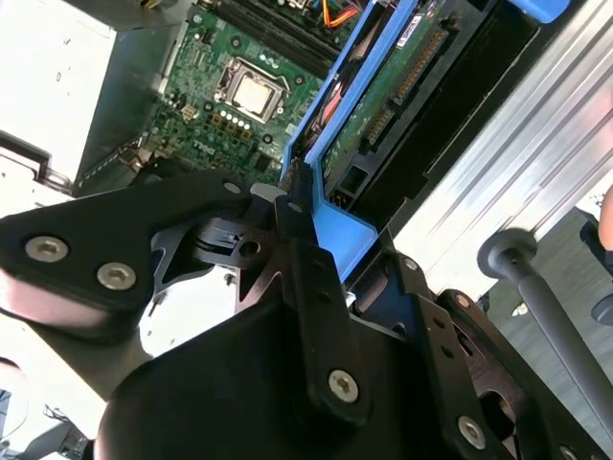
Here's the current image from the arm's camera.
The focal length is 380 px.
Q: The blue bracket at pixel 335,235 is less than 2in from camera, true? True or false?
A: False
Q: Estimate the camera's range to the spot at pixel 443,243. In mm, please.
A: 527mm
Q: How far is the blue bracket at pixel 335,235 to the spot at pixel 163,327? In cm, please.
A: 55.4cm
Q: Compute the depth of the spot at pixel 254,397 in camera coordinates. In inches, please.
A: 2.4in
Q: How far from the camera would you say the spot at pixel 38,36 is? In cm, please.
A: 26.2cm
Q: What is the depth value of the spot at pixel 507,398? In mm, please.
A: 94mm
